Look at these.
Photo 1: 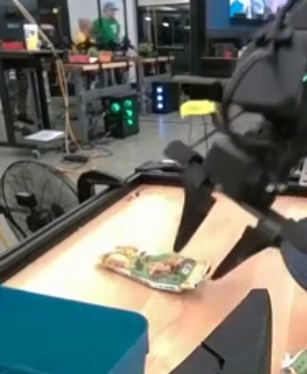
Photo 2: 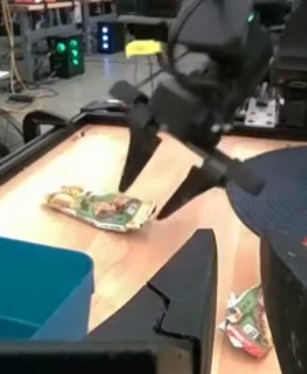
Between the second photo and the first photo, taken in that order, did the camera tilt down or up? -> up
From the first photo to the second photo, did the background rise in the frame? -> yes
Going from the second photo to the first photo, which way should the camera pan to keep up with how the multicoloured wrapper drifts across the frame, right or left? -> right
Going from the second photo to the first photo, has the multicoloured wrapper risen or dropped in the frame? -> dropped
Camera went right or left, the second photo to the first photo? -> left
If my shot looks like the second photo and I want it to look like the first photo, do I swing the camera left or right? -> left
